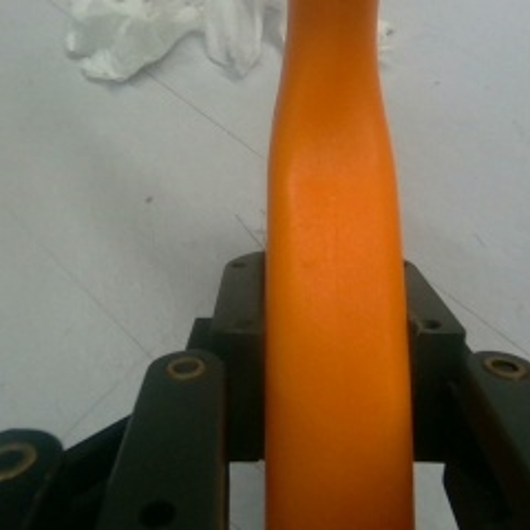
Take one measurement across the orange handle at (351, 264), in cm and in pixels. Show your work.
Physical size ~ 2.1 cm
Edges: (268, 264), (400, 264)
Size in the image = 400 - 268 = 132 px
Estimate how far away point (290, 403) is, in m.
0.07
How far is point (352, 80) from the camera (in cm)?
8.4
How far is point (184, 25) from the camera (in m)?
0.24
